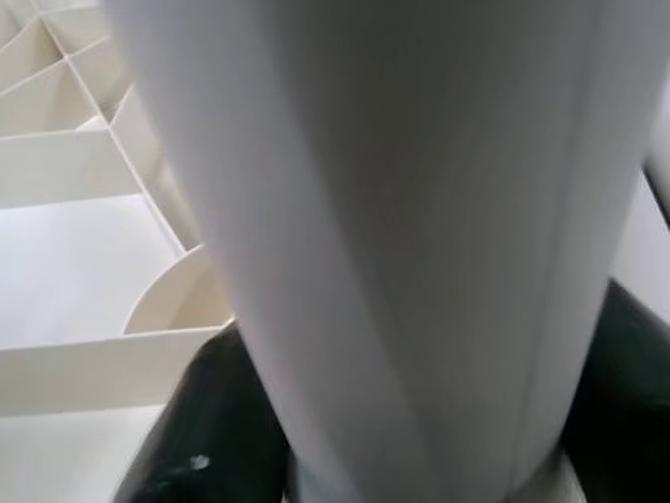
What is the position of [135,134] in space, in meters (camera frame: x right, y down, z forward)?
(-0.096, -0.056, 0.260)

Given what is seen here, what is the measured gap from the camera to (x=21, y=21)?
356mm

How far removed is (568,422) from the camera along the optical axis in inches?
2.41

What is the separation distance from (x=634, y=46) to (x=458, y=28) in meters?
0.02

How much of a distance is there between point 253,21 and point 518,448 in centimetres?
5.0

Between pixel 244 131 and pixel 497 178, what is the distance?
0.03 m

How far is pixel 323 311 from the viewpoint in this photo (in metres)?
0.06

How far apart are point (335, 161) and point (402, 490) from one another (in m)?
0.04

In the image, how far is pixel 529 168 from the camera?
5.2cm

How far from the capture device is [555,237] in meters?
0.06

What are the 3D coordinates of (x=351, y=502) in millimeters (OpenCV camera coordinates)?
(2, 29, 61)

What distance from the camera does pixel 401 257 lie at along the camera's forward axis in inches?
2.11

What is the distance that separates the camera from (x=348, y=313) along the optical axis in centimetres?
5.8

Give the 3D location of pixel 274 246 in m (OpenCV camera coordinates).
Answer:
(-0.006, 0.000, 0.056)

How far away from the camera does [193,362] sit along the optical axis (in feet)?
0.23

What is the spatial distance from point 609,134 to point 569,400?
0.03 meters

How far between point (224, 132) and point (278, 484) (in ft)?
0.13

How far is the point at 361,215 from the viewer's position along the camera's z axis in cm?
5.1
